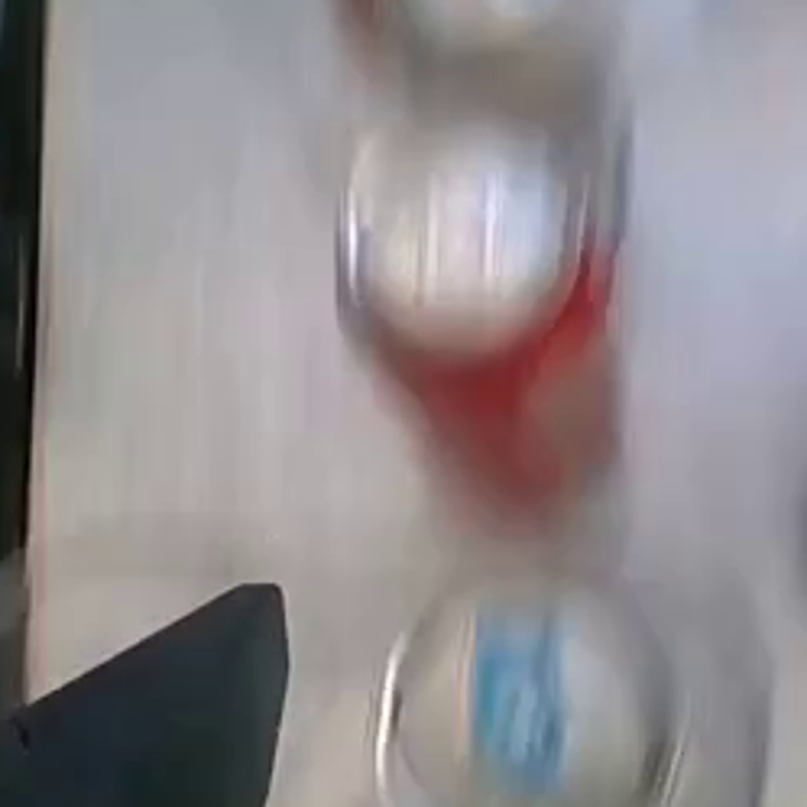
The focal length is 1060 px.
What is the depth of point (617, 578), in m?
0.323
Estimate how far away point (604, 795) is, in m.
0.300
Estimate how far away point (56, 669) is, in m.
0.337
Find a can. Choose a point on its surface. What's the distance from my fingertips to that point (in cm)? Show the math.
Where the fingertips would meet: pixel (599, 623), depth ≈ 10.9 cm
Can: pixel (481, 218), depth ≈ 23.4 cm
Ahead = object depth - fingertip depth = 23.4 - 10.9 = 12.5 cm
Right of the fingertips ≈ -1.4 cm
Down from the fingertips ≈ -6.8 cm
Distance = √(ahead² + right² + down²) = √(12.5² + (-1.4)² + (-6.8)²) = 14.3 cm
